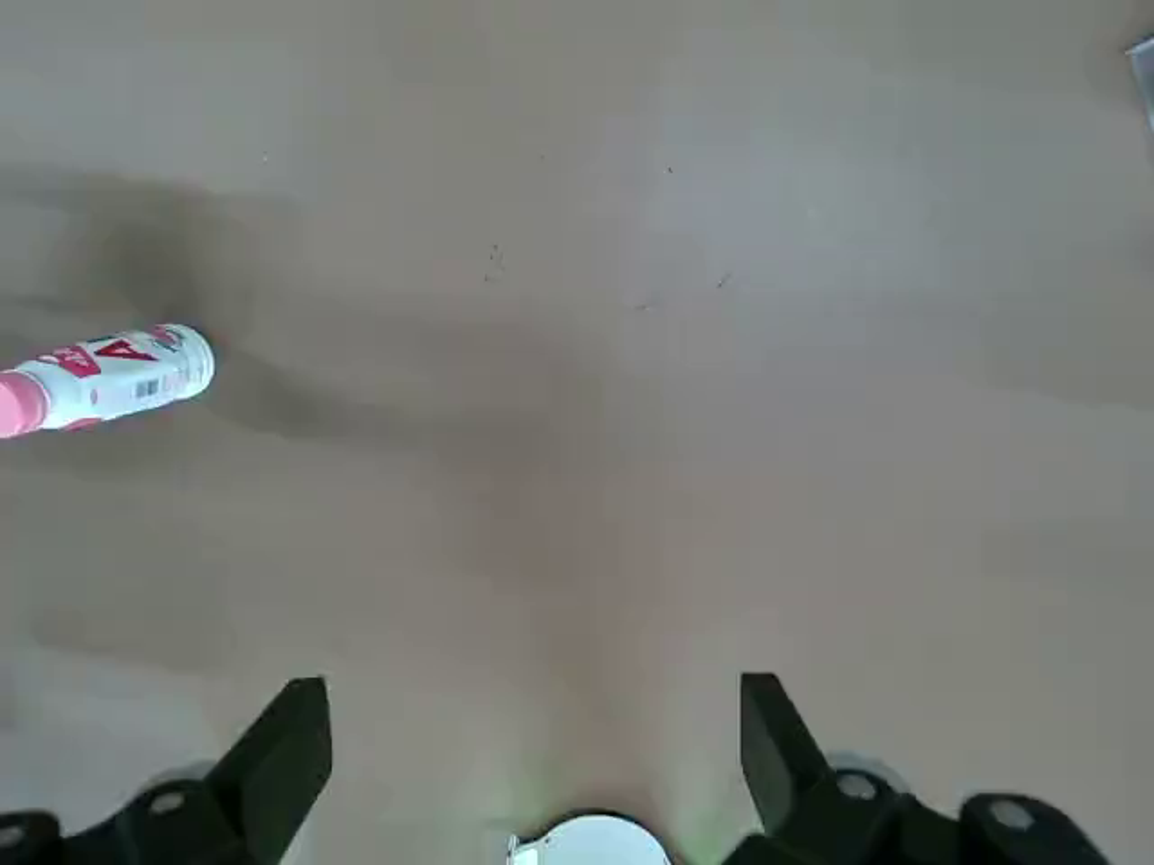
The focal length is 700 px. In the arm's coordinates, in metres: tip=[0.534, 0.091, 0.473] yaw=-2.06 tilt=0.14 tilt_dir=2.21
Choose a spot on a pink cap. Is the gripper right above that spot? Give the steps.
Pink cap: pixel (22, 395)
Going straight down, the gripper lands at: (602, 371)
Offset right in the picture ≈ -0.356 m
Offset up in the picture ≈ 0.014 m (measured parallel to the ground, though from here the point appears below the landing spot)
Picture right, in the arm's axes = (cos(yaw), sin(yaw)) = (cos(-2.06), sin(-2.06)) = (-0.470, -0.883)
Picture up, in the arm's axes = (-sin(yaw), cos(yaw)) = (0.883, -0.470)
Move = offset right × picture right + offset up × picture up = -0.356 × (-0.470, -0.883) + 0.014 × (0.883, -0.470) = (0.180, 0.308) m
Target = tip + move = (0.534, 0.091) + (0.180, 0.308) = (0.714, 0.399) m
Length of the move = √(0.180² + 0.308²) = 0.357 m
Lined up (within 0.02 m)? 0.357 ≥ 0.02, so no
